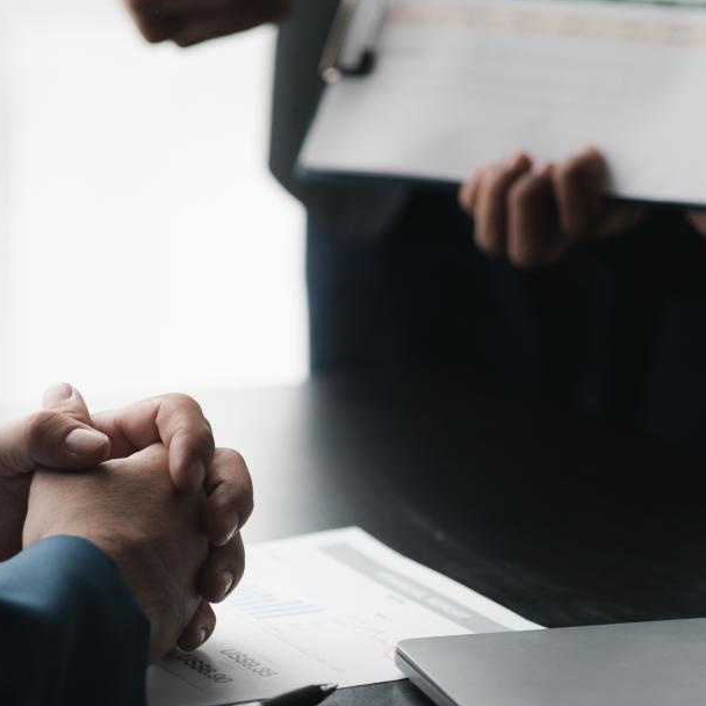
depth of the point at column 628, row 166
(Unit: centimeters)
125.4 centimeters
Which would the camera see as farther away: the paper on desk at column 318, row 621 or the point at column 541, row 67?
the point at column 541, row 67
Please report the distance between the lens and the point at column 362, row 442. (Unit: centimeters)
123.8 centimeters
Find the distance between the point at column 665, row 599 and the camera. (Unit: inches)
37.5 inches
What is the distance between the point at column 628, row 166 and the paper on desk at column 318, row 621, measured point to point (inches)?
19.0 inches
